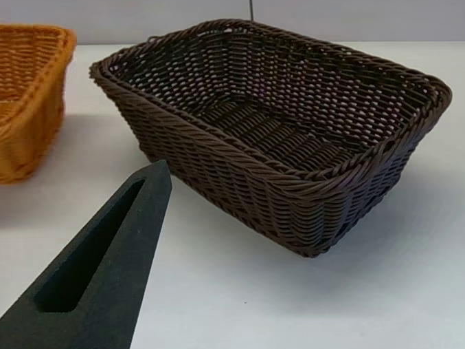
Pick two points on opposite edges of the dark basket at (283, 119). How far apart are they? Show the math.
True size ≈ 19.5 cm
Opposite edges: (198, 193), (303, 35)
Size in pixels = √((303 − 198)² + (193 − 35)²) = 190 px
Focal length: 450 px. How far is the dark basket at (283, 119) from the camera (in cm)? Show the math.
Depth = focal length × true size / size in pixels = 450 × 19.5 / 190 = 46.2 cm
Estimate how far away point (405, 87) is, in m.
0.397
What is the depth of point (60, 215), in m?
0.407
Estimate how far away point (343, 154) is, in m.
0.456
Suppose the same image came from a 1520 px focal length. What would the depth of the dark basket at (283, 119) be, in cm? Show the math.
Depth = focal length × true size / size in pixels = 1520 × 19.5 / 190 = 156.0 cm
